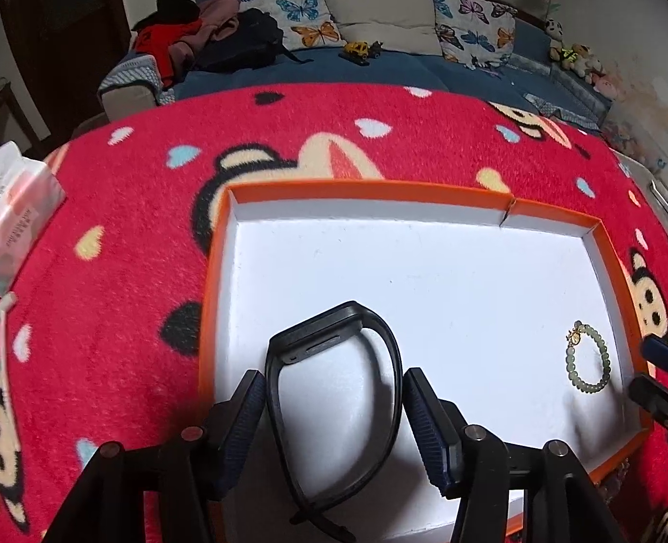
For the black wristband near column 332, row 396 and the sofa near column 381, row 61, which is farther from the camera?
That would be the sofa.

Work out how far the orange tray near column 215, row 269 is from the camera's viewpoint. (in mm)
I'd estimate 135 millimetres.

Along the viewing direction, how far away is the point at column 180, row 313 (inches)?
6.0 inches, roughly.

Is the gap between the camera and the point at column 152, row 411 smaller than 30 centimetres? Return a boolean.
True

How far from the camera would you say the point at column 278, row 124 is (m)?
0.237 metres.

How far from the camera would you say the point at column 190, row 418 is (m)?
Maybe 0.126 metres.

